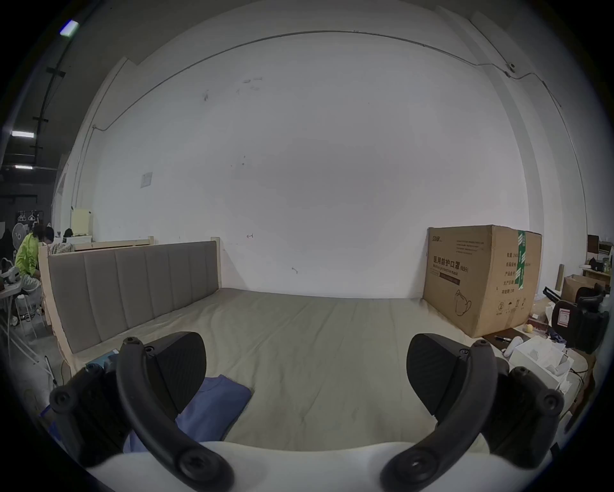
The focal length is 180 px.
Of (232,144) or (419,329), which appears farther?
(232,144)

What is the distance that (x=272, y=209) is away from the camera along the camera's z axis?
48.35 inches

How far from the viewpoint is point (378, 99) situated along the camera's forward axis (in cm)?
105.1

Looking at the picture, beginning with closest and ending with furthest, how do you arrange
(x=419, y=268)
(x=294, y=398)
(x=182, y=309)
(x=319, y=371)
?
(x=294, y=398) → (x=319, y=371) → (x=182, y=309) → (x=419, y=268)

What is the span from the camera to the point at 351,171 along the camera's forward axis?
1.138 meters

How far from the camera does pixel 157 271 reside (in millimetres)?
694

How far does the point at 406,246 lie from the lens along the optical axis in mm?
1118

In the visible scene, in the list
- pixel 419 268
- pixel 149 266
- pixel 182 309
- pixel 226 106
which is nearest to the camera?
pixel 149 266

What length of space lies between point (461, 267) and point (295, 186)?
112.0cm

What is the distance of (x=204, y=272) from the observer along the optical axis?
1080 mm

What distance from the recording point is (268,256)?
4.107 ft

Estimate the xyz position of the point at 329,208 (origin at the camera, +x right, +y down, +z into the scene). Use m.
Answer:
(0.144, -0.254, 1.176)

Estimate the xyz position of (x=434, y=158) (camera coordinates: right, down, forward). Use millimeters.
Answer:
(937, -650, 1030)

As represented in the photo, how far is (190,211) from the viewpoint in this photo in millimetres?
1325

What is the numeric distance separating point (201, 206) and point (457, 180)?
202.1 cm

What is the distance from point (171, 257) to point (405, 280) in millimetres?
1454

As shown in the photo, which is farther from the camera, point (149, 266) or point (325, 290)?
point (325, 290)

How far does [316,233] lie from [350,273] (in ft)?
1.171

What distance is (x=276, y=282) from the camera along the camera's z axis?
125.3 centimetres

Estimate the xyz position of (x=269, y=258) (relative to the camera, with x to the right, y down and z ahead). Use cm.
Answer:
(-26.5, 8.4, 125.2)

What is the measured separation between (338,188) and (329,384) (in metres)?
1.083

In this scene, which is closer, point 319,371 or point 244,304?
point 319,371

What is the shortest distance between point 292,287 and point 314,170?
0.819 meters
